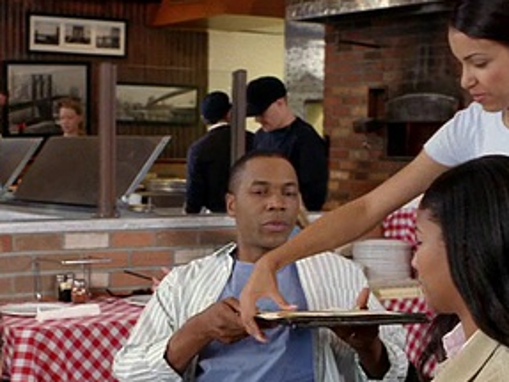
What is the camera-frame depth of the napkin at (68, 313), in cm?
418.8
